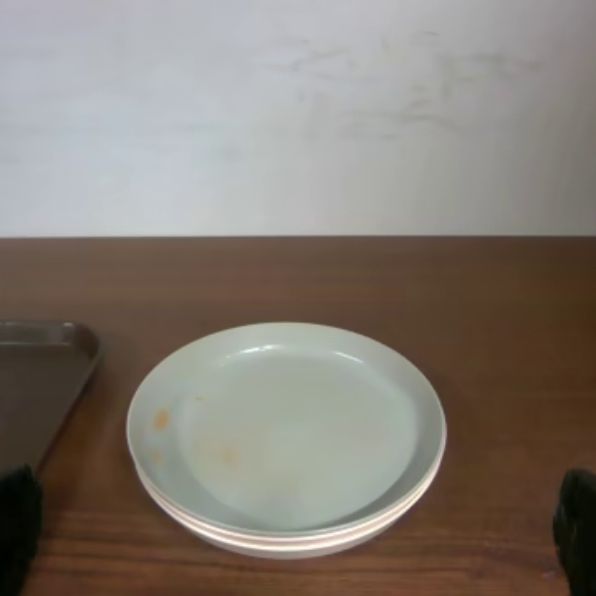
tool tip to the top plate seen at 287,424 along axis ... 21 cm
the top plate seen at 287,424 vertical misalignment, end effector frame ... down by 15 cm
